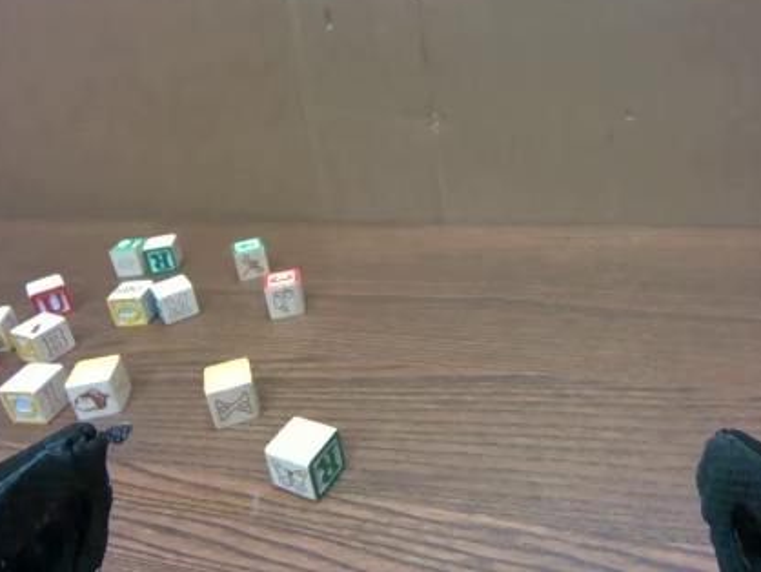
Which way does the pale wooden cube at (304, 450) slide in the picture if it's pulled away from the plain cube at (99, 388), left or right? right
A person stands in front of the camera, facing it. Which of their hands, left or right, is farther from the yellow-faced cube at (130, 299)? left
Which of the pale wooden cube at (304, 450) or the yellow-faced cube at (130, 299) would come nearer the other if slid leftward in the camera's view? the pale wooden cube
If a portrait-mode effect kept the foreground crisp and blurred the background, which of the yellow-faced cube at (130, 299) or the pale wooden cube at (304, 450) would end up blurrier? the yellow-faced cube
